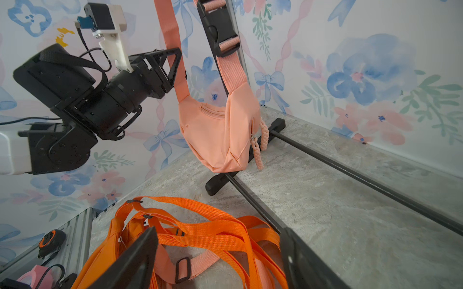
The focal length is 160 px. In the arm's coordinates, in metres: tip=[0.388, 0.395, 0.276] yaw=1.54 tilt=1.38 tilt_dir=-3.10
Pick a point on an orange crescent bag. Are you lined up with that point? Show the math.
Orange crescent bag: at (227, 234)
Where the gripper would land if lowered straight down: below the image
Offset right in the image ≈ -0.053 m
Offset up in the image ≈ 0.092 m
Image right, in the arm's axes = (cos(yaw), sin(yaw)) = (cos(1.54), sin(1.54)) = (0.031, 1.000)
Image up, in the arm's axes = (-sin(yaw), cos(yaw)) = (-1.000, 0.031)
Move = offset right × image right + offset up × image up = -0.053 × (0.031, 1.000) + 0.092 × (-1.000, 0.031) = (-0.094, -0.050) m
Goal = tip + move = (0.388, 0.395) + (-0.094, -0.050) = (0.294, 0.345) m
Length of the move = √((-0.094)² + (-0.050)²) = 0.106 m
Lined up (within 0.02 m)? 0.106 ≥ 0.02, so no
